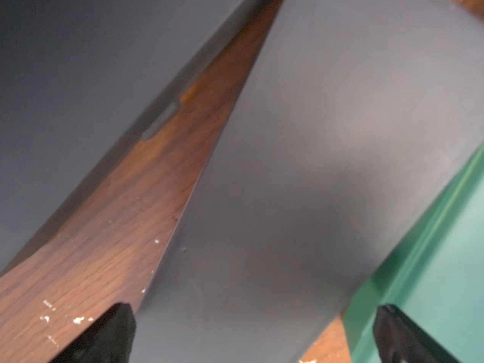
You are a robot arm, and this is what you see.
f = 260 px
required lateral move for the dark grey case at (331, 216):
right
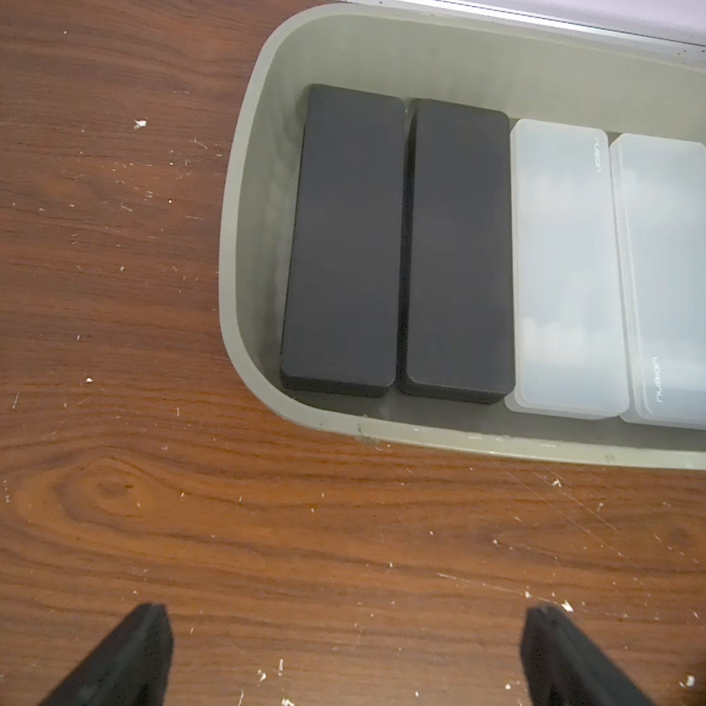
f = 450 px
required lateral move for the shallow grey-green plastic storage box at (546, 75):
right
